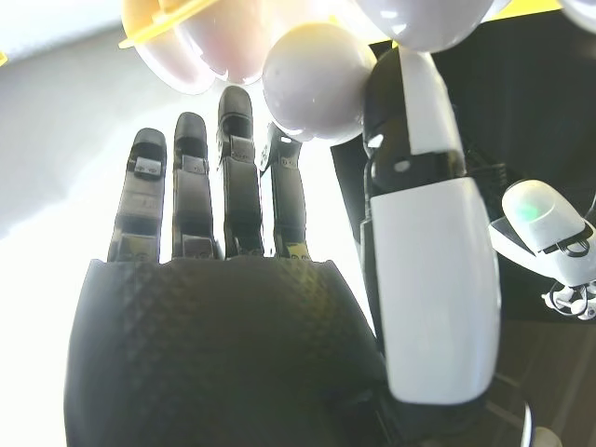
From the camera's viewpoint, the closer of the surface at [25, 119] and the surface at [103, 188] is the surface at [25, 119].
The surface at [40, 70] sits 10.0 in from the camera.
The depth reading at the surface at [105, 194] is 12.2 in.
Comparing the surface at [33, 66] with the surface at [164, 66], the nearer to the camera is the surface at [164, 66].
